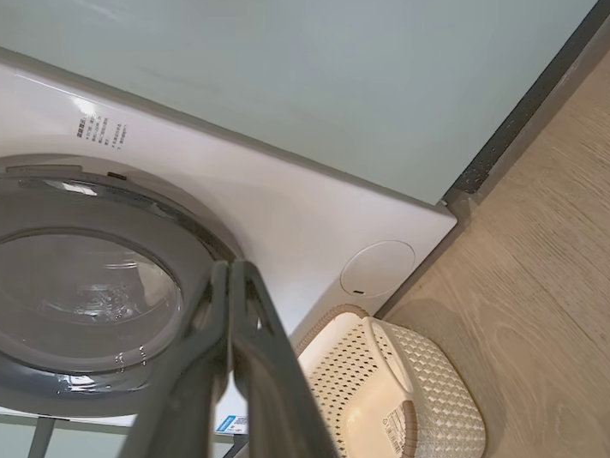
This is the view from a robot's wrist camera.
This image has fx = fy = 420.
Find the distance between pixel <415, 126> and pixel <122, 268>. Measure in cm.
Approximately 39.9 centimetres
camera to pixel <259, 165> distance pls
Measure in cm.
Approximately 46.4 centimetres
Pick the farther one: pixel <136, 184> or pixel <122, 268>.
Pixel <122, 268>
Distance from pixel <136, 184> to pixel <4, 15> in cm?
Approximately 18.4 centimetres
